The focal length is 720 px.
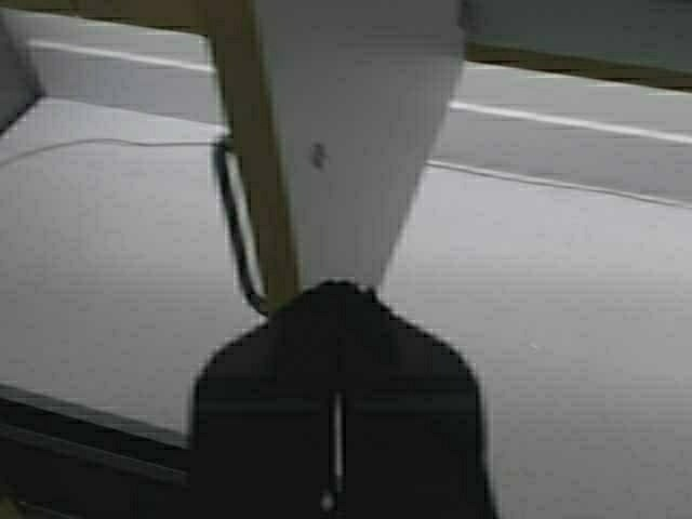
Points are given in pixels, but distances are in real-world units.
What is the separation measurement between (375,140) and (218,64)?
14.3cm

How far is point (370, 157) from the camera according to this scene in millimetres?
313

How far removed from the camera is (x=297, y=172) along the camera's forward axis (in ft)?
0.716

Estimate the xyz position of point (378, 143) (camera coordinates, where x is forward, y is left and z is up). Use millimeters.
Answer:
(325, -15, 61)

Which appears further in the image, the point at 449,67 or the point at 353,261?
the point at 449,67

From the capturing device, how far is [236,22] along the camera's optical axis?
6.88 inches

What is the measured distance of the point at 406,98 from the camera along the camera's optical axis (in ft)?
1.220

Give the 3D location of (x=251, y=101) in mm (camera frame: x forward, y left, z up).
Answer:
(191, 25, 47)

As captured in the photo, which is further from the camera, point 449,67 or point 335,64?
point 449,67

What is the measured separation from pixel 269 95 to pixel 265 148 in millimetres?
18

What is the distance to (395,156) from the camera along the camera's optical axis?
369mm

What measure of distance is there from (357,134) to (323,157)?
0.045m

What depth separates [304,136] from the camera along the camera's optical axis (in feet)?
0.718

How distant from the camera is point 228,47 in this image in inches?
7.09

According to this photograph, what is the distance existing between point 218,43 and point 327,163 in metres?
0.076

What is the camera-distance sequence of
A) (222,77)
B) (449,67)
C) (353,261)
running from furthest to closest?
(449,67)
(353,261)
(222,77)

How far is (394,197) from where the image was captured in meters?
0.393
